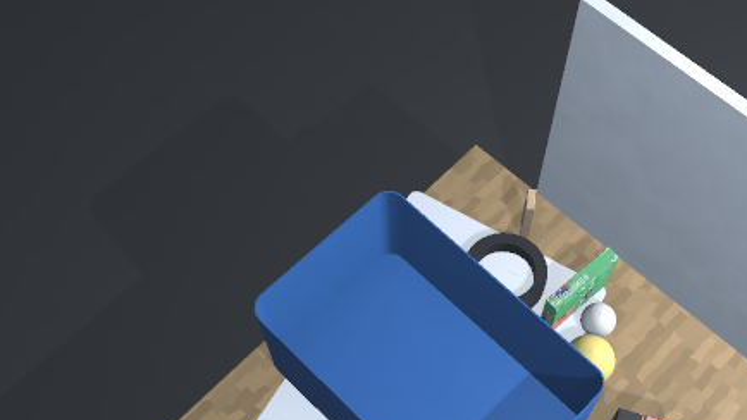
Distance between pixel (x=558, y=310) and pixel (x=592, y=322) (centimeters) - 6 cm
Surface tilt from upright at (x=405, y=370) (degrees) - 90 degrees
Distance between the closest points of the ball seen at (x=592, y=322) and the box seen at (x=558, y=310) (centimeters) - 1 cm
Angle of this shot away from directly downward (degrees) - 29 degrees
